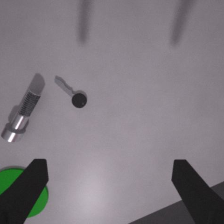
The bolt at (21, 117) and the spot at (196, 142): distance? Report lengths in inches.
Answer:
~9.7 in
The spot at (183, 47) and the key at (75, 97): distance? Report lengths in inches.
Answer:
~6.1 in
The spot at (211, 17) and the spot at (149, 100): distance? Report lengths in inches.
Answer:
~4.8 in
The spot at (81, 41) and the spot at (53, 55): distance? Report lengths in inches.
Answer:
~1.5 in
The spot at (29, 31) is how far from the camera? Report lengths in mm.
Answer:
~183 mm
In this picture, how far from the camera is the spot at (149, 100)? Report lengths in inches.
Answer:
~8.1 in
